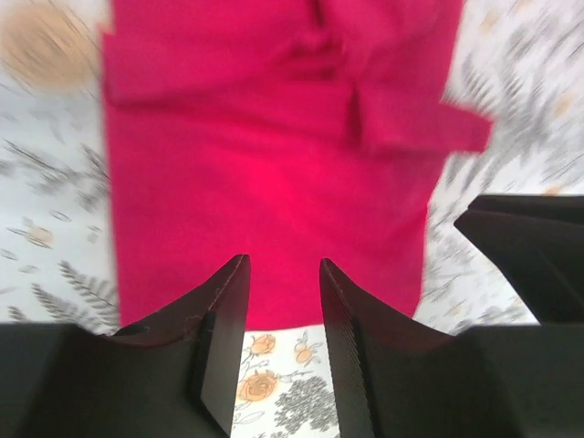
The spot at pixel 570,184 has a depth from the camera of 0.327m.
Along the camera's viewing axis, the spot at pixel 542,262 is 0.144m out.
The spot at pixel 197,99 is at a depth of 0.180m.
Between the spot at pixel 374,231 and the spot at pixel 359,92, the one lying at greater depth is the spot at pixel 374,231.
